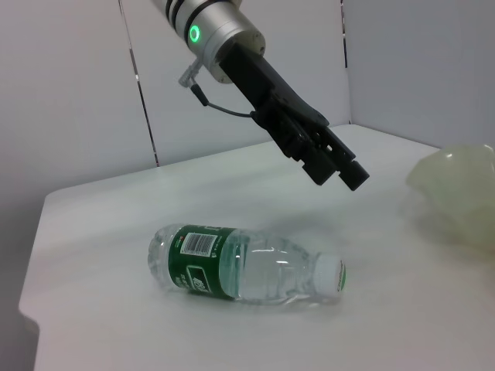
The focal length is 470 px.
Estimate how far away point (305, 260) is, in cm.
38.3
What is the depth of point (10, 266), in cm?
86.9
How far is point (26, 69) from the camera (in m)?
0.777
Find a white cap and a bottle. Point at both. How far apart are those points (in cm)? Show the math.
White cap: at (329, 276), depth ≈ 36.4 cm
Bottle: at (227, 263), depth ≈ 39.4 cm
Gap across the image ≈ 8.0 cm
Depth gap = 39.4 − 36.4 = 3.0 cm
Distance = √(gap across the image² + depth gap²) = √(8.0² + 3.0²) = 8.5 cm
